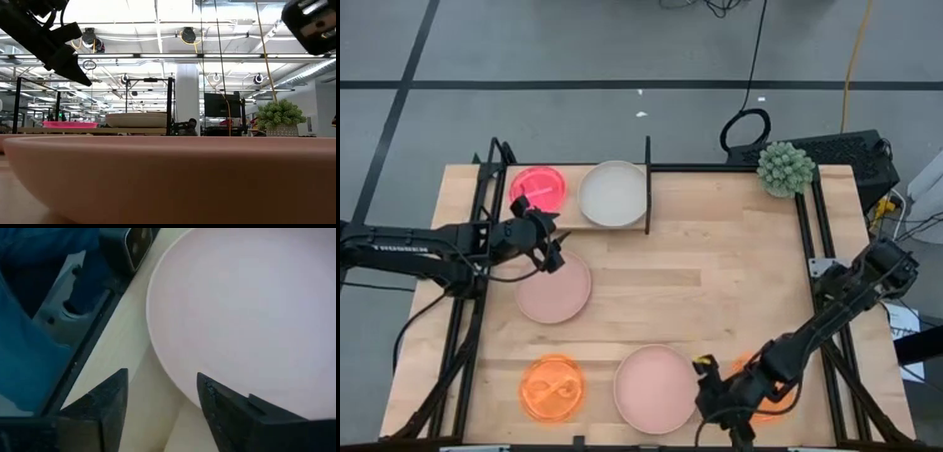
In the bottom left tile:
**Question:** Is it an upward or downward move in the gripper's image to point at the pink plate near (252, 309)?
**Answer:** up

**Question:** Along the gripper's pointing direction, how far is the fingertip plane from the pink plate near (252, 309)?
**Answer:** 85 mm

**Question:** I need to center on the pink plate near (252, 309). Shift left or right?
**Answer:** right

